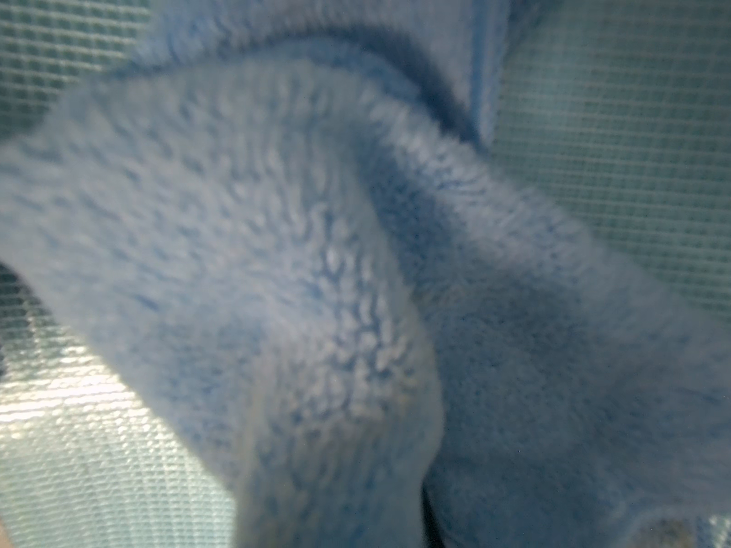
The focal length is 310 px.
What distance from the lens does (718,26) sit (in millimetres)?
66

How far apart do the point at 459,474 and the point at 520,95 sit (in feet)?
0.310

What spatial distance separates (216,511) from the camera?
10.6 cm

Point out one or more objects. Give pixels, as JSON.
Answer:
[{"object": "cloth", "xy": [271, 266]}]

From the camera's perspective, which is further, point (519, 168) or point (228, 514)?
point (228, 514)

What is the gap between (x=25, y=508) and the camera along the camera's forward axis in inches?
4.52

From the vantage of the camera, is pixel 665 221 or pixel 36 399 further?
pixel 36 399

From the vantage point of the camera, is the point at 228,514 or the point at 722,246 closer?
the point at 722,246

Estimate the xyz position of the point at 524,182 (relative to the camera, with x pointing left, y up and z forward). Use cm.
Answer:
(-4.1, 2.2, 7.8)

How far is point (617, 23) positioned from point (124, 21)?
113mm

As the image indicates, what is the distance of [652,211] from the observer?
77 millimetres

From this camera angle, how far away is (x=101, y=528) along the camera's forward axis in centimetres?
11.3

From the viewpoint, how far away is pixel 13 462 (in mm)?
109

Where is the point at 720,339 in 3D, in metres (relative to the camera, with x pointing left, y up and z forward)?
(-0.096, -0.017, 0.078)

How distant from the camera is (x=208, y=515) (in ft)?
0.349

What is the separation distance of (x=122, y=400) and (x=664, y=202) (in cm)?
16.3

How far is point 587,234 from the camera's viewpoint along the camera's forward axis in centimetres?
8.1

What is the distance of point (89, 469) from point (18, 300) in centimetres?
5.7
